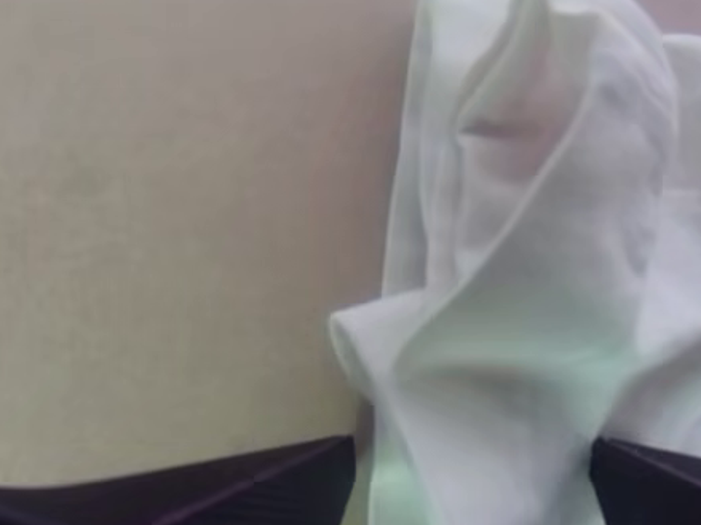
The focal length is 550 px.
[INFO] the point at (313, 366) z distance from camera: 12.1 centimeters
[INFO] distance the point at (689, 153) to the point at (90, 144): 15.4 centimeters
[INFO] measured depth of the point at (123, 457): 11.7 centimeters
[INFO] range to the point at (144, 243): 12.5 centimeters
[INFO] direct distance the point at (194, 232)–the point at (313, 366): 4.2 centimeters
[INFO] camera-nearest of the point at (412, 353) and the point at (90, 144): the point at (412, 353)
